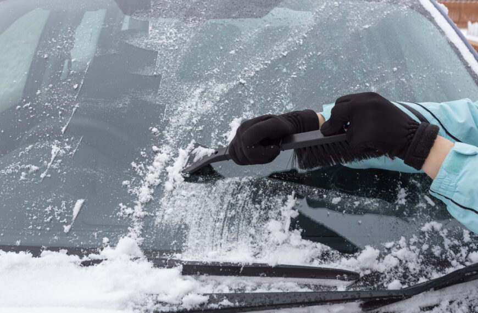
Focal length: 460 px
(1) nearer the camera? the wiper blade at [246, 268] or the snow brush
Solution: The wiper blade
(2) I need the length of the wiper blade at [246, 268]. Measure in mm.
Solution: 477 mm
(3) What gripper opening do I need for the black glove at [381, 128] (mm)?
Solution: 92 mm
